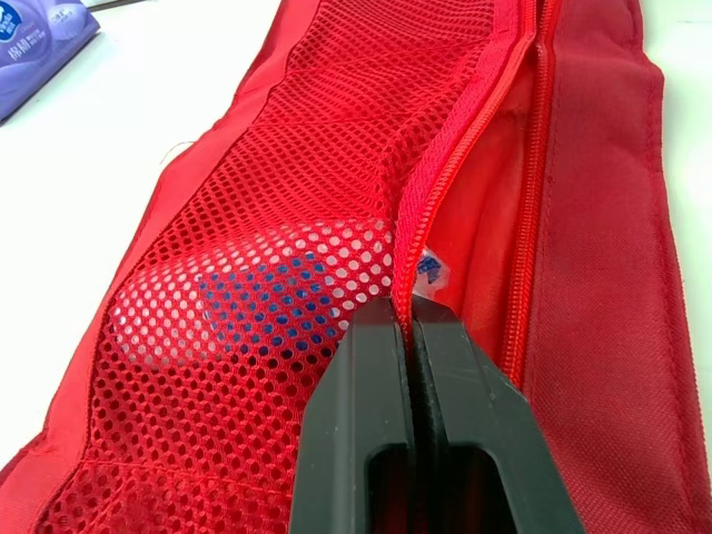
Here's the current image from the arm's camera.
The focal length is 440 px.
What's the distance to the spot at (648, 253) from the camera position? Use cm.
11.3 cm
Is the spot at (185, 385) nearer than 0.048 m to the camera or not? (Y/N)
N
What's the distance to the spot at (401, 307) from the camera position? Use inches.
3.6 in
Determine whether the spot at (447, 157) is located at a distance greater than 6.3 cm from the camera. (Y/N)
Y
